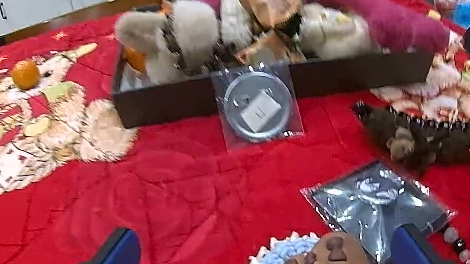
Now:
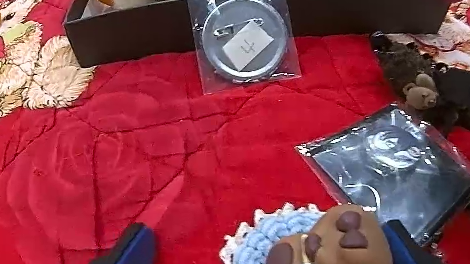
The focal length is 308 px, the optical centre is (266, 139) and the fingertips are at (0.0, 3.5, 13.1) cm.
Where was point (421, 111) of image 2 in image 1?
[403, 158]
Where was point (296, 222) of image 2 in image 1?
[300, 245]
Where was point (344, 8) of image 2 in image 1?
[338, 72]
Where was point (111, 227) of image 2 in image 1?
[161, 253]
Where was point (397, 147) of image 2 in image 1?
[379, 189]
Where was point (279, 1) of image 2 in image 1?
[284, 73]
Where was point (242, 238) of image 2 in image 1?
[262, 258]
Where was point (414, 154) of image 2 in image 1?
[393, 193]
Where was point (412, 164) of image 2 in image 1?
[391, 201]
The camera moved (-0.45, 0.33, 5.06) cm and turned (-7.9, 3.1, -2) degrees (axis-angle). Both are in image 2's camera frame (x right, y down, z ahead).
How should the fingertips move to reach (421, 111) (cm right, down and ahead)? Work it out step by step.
In image 1: (403, 158)
Lens distortion: too large to triangulate
Estimated depth ≈ 16.6 cm
Right of the camera ≈ 9.3 cm
Down from the camera ≈ -1.7 cm
From the fingertips = (right, down, depth) − fingertips = (9.3, -1.7, 16.6) − (0.0, 3.5, 13.1) = (9.3, -5.2, 3.5) cm
Would closing now pinch that exact spot? no
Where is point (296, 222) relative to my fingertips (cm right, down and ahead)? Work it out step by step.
In image 1: (300, 245)
Lens distortion: too large to triangulate
Estimated depth ≈ 11.6 cm
Right of the camera = (x − centre x) × depth ÷ focal length = (296 − 266) × 11.6 ÷ 308 = 1.1 cm
Down from the camera = (y − centre y) × depth ÷ focal length = (222 − 139) × 11.6 ÷ 308 = 3.1 cm
From the fingertips = (right, down, depth) − fingertips = (1.1, 3.1, 11.6) − (0.0, 3.5, 13.1) = (1.1, -0.4, -1.5) cm
Would closing now pinch that exact spot? yes
